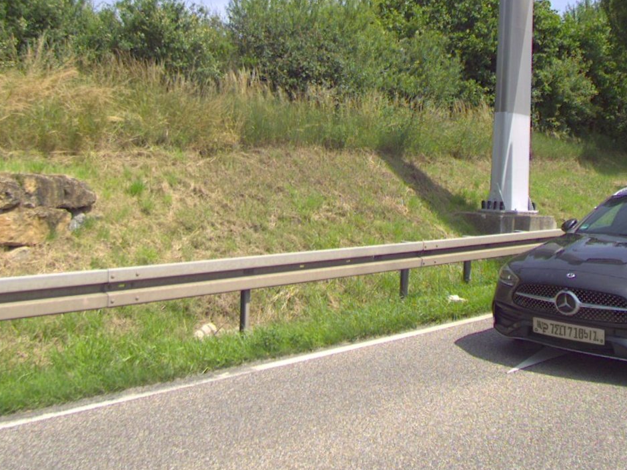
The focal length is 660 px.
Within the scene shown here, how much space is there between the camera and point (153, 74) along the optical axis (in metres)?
12.0

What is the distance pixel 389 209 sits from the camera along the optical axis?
11861 mm

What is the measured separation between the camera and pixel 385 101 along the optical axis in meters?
15.3

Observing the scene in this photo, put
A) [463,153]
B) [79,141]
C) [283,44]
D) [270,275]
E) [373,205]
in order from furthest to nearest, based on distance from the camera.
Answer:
[463,153] → [283,44] → [373,205] → [79,141] → [270,275]

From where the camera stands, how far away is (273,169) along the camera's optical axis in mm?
11537

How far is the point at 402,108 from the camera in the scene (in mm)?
16650

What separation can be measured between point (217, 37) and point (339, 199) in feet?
16.6

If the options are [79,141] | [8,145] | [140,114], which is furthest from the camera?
[140,114]

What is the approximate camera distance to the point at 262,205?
1029cm

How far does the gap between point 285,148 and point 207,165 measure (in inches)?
79.3

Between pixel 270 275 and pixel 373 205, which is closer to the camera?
pixel 270 275

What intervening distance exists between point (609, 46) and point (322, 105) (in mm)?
18534

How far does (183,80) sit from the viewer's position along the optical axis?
12706 millimetres

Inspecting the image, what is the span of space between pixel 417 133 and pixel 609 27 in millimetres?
15752

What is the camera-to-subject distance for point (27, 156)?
30.1 feet

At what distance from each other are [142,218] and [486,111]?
1262 cm

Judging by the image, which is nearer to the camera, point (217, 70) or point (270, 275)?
point (270, 275)

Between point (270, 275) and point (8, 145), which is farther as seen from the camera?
point (8, 145)

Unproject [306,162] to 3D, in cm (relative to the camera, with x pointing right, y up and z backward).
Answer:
(-14, 130, -1219)

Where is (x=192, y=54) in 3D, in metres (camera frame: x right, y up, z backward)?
(-2.41, 3.45, -12.84)

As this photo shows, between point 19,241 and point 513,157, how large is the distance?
932cm

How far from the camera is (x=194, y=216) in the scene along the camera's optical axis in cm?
948

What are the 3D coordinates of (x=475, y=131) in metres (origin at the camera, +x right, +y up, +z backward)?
(4.22, 2.61, -17.25)
